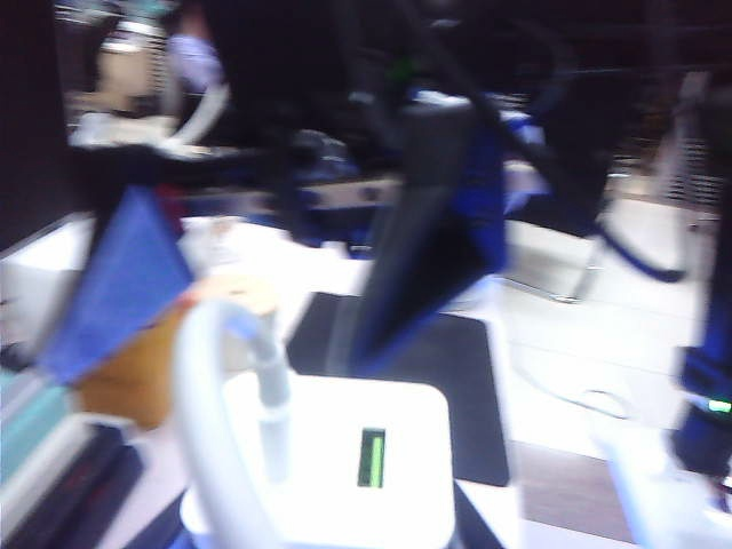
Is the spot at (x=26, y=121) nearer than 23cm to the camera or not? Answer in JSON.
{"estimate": false}

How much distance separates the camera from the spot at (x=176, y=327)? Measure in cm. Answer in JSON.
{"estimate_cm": 49.5}

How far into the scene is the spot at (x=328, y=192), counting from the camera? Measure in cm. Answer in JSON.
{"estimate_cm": 18.1}

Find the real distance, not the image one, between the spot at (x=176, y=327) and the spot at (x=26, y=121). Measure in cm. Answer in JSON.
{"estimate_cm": 20.8}

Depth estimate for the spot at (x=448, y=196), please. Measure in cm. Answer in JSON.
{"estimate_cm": 14.9}

